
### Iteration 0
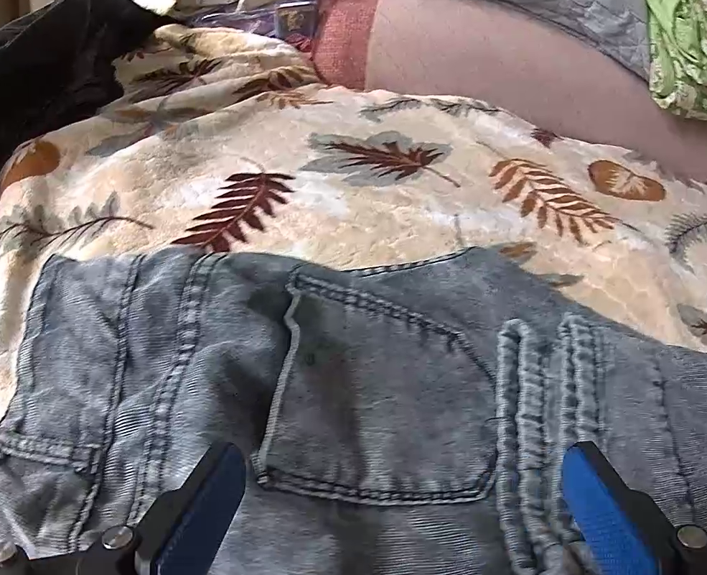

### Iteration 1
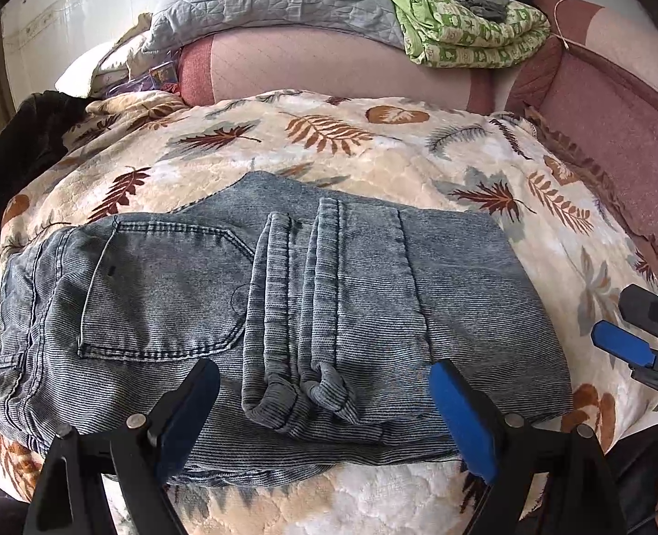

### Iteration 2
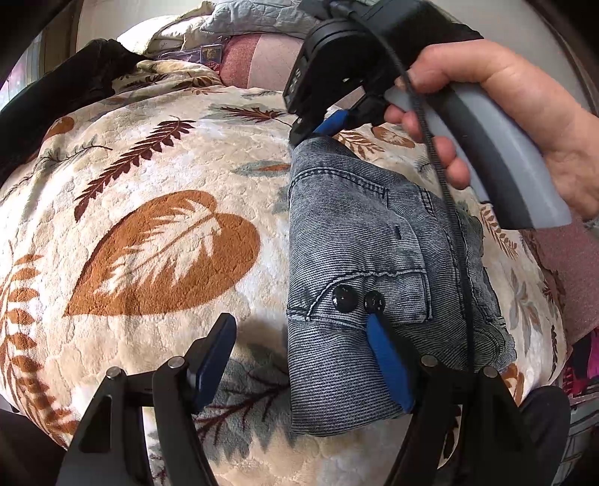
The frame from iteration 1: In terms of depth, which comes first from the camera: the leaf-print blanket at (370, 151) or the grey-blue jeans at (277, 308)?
The grey-blue jeans.
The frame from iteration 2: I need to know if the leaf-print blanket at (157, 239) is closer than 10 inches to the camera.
Yes.
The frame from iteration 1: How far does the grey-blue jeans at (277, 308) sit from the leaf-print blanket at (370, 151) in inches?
9.2 inches.
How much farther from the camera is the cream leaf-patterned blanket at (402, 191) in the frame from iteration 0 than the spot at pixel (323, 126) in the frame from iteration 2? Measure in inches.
7.1 inches.
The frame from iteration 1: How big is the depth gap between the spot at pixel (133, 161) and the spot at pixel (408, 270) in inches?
5.5 inches.
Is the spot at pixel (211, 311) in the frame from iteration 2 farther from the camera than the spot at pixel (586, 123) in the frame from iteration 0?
No.
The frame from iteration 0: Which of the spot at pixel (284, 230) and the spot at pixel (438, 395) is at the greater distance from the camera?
The spot at pixel (284, 230).
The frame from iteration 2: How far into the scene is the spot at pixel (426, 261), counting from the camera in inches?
5.3 inches.
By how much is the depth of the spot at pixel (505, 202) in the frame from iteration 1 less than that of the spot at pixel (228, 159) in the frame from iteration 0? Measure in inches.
3.6 inches.
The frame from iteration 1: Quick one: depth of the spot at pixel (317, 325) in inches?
6.1 inches.
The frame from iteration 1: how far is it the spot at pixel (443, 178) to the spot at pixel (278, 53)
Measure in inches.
18.3 inches.
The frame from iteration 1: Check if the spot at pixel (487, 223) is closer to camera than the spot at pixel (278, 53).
Yes.
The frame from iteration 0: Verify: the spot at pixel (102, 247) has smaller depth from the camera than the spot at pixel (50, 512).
No.
